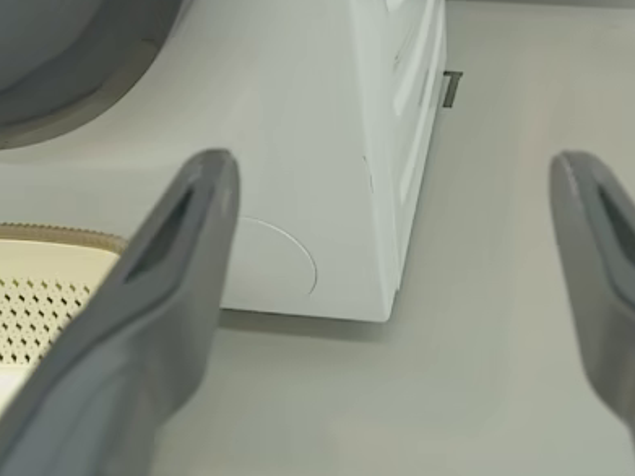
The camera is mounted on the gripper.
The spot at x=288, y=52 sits 47.7cm from the camera.
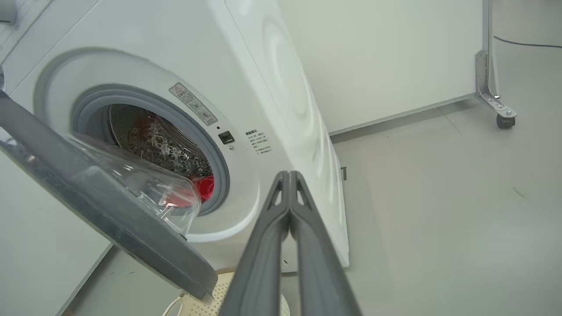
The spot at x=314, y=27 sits 71.3cm from the camera.
